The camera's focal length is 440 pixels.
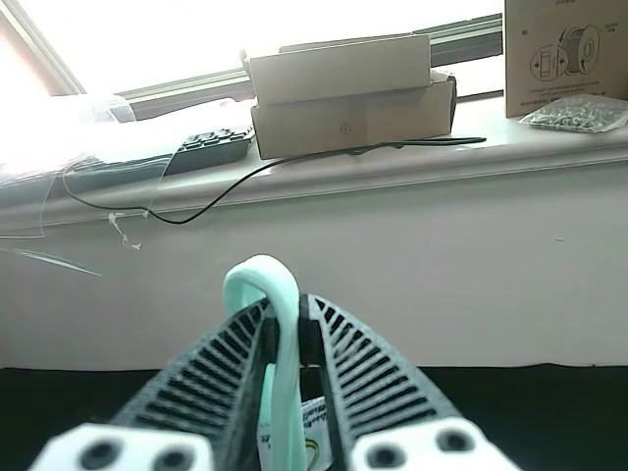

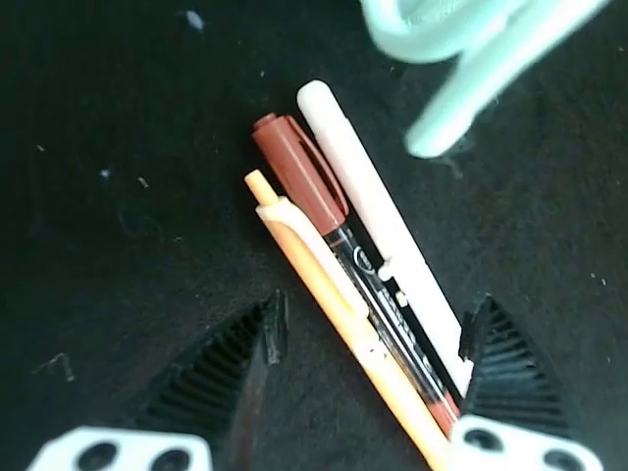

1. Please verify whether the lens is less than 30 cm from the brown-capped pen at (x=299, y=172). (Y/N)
Y
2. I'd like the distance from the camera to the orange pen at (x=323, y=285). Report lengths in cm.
15.1
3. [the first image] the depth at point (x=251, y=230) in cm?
46.3
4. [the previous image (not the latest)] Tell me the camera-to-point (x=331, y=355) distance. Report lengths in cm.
10.6
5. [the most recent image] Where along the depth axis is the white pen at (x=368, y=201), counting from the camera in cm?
15.4
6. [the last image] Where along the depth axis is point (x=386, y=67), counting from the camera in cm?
17.0
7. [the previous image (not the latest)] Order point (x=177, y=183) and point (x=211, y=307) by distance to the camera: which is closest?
point (x=177, y=183)
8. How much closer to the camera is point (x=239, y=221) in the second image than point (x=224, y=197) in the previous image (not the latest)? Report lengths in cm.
27.5
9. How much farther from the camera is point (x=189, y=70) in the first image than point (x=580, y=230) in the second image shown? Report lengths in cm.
60.7
